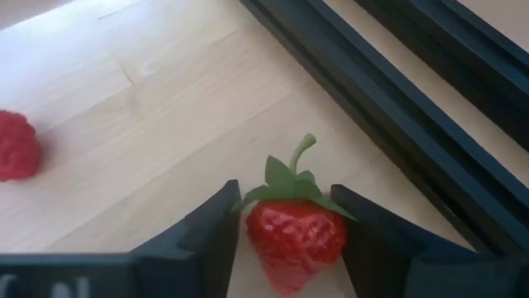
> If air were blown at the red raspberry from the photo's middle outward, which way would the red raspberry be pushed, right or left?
left
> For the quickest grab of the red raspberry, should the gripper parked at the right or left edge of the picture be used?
left
